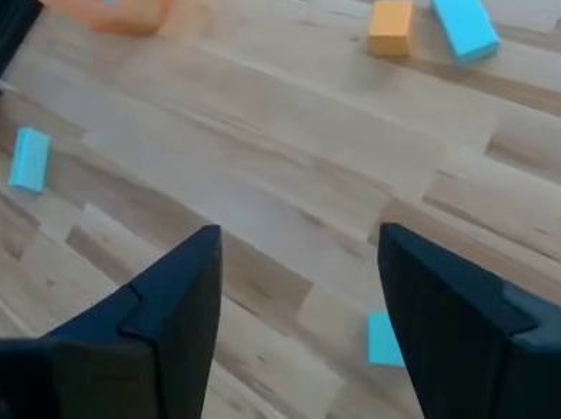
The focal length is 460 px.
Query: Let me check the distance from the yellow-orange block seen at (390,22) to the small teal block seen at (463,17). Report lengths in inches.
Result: 2.1 inches
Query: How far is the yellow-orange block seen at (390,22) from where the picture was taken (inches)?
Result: 13.6 inches
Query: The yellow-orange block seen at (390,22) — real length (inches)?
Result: 1.6 inches
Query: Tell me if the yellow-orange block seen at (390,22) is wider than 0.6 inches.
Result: Yes
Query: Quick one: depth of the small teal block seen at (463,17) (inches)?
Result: 13.4 inches
